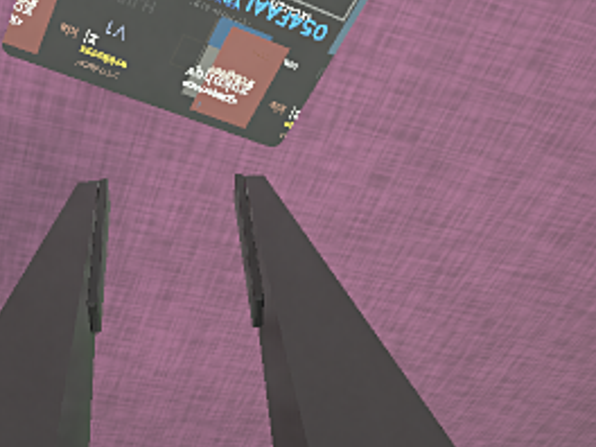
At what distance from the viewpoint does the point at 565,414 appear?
334mm

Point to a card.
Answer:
(177, 7)

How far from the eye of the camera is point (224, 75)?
199 mm

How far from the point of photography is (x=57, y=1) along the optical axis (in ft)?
0.573

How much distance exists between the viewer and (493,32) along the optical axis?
0.210 meters
